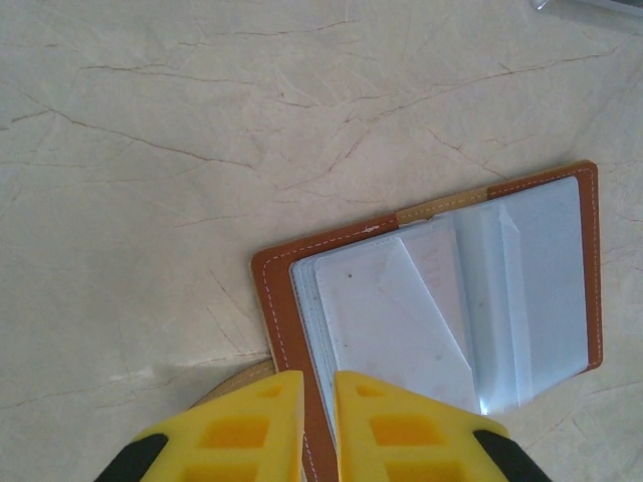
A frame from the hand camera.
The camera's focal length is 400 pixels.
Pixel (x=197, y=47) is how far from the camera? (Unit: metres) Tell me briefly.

From the lens, pixel (x=197, y=47) is about 0.121 metres away.

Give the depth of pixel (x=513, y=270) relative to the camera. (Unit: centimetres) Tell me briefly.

Pixel (x=513, y=270) is at a depth of 16.1 centimetres.

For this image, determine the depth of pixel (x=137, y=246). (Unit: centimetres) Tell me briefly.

Pixel (x=137, y=246) appears at a camera distance of 12.5 centimetres.

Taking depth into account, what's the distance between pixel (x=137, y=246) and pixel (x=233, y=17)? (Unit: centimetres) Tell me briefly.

Measured point to point, pixel (x=137, y=246) and pixel (x=233, y=17) are 7.8 centimetres apart.

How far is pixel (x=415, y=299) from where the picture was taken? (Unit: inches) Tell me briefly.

In this image, the depth of pixel (x=415, y=299) is roughly 5.9 inches.

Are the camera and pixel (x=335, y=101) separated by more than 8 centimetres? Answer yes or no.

yes

